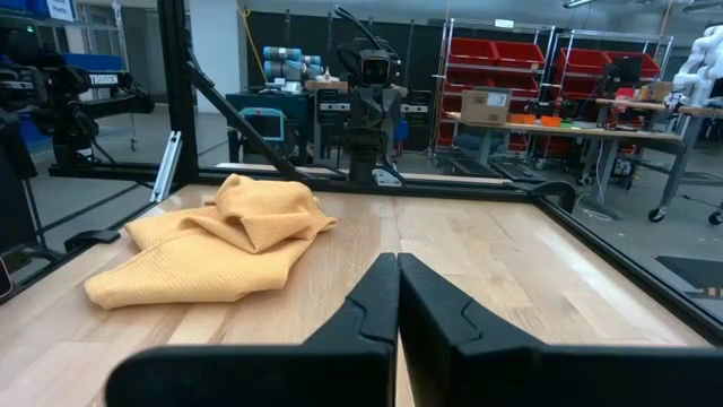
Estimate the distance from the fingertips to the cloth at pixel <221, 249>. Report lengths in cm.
37.7cm.
